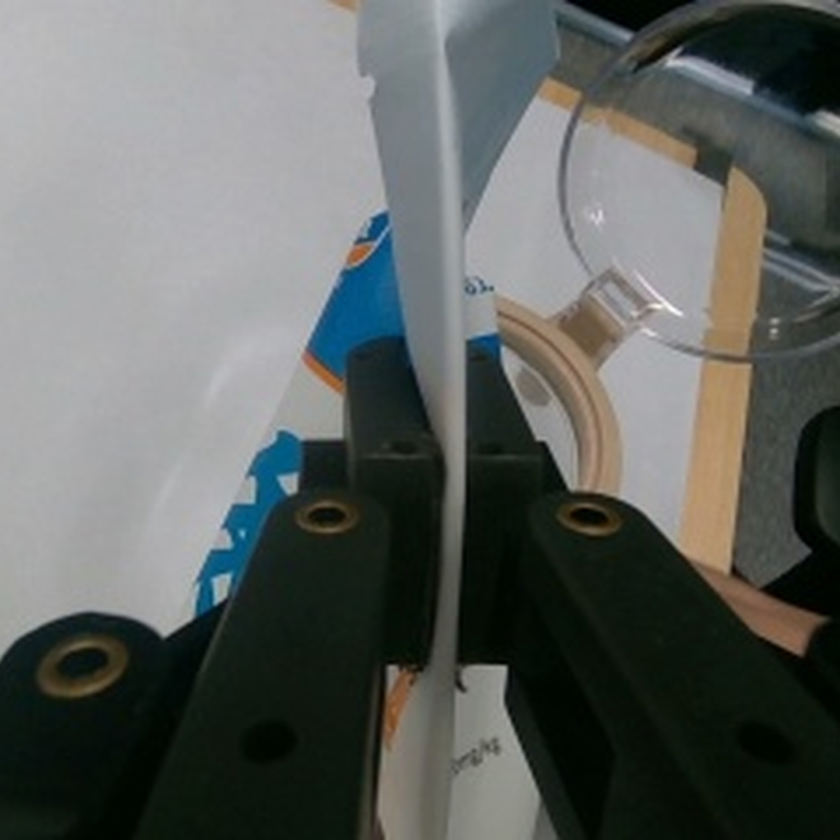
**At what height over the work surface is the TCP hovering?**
about 16.2 cm

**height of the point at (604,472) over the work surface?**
about 9.5 cm

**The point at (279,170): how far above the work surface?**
about 0.0 cm

